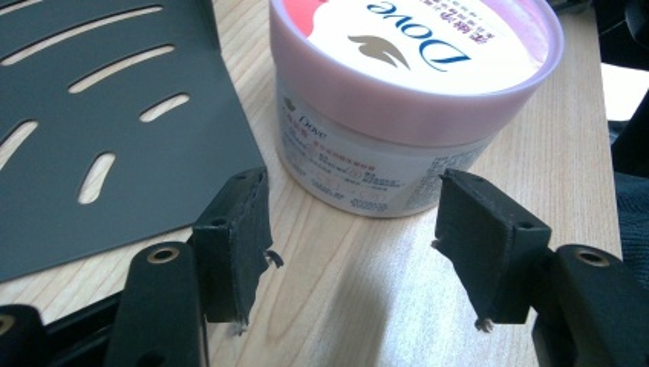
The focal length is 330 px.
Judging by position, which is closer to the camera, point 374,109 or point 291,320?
point 374,109

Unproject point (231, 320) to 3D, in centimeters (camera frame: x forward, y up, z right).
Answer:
(7.5, -3.1, -2.1)

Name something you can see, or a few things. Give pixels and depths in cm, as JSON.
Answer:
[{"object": "tub", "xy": [398, 100], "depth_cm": 9.0}]

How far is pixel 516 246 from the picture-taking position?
0.231 ft

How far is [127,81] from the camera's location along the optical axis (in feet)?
0.551

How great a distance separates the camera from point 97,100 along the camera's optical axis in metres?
0.159

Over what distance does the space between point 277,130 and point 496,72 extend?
88 mm

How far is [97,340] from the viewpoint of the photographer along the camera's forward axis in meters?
0.062

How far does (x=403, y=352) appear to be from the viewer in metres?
0.117

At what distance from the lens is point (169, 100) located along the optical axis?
0.543 ft

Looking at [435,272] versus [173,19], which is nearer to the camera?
[435,272]

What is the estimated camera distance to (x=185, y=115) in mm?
161

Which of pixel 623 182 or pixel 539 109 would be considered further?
pixel 623 182

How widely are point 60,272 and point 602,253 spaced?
0.519ft

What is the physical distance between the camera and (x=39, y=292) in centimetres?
11.3

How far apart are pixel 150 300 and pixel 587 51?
31.0 cm

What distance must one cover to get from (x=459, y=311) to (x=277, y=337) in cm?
6.9

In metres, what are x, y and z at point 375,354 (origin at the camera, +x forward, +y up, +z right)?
(0.115, -0.059, 0.018)
